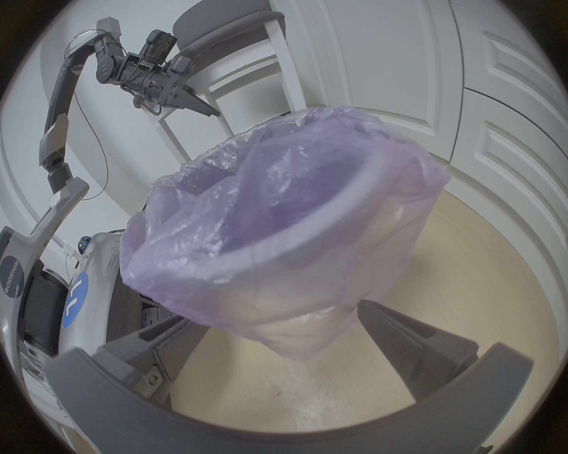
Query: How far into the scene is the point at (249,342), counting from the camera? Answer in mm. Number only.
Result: 235
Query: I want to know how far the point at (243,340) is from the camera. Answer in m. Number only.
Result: 0.240
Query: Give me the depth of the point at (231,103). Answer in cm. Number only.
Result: 74.6
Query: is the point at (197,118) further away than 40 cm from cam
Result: yes
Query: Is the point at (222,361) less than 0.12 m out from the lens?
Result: no
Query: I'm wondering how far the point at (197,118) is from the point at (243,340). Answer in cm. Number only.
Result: 103.3
